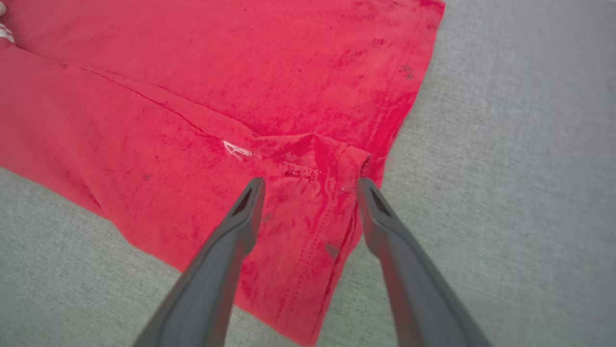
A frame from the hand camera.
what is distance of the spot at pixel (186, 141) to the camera 14.5 cm
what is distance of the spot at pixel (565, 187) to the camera 14.0 cm
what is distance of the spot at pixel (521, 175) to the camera 14.2 cm
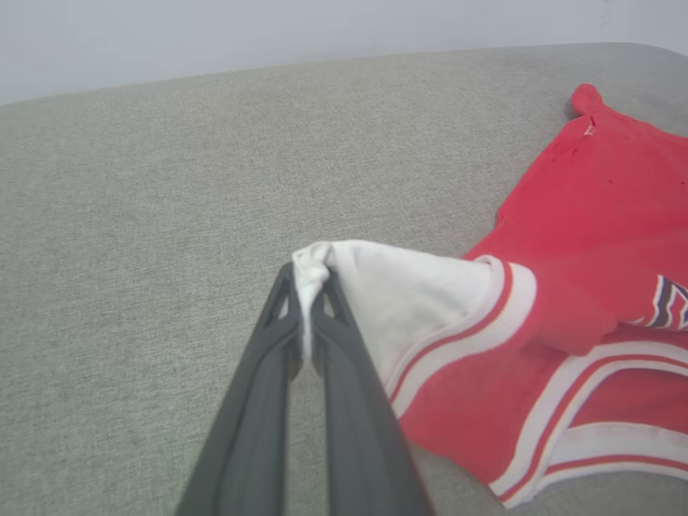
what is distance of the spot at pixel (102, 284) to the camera 19.8 cm
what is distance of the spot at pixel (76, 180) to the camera 25.2 cm
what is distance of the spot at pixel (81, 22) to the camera 45.5 cm
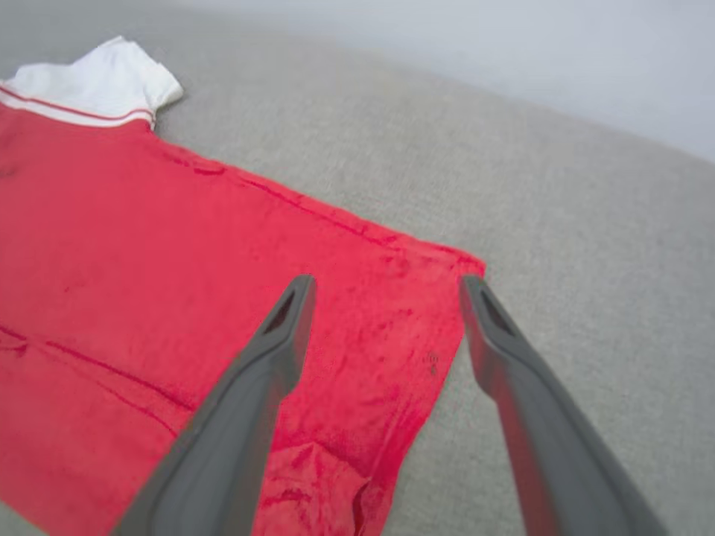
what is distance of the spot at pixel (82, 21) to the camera 42.9 cm
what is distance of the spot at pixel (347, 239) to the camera 25.3 cm
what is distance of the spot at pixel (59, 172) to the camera 29.0 cm
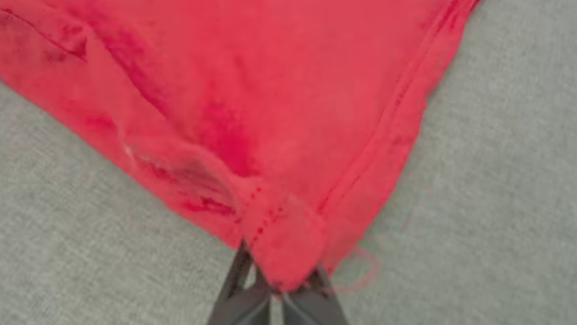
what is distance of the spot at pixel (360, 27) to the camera 20.5 cm
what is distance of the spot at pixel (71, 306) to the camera 14.0 cm
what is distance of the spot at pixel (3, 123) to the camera 17.1 cm
